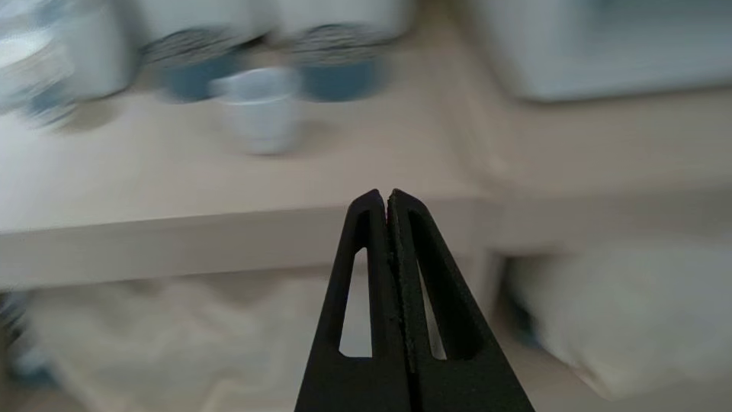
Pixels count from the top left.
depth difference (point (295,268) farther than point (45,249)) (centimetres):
25.4
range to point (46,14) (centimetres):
61.8
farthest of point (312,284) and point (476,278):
point (312,284)
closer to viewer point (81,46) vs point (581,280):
point (81,46)
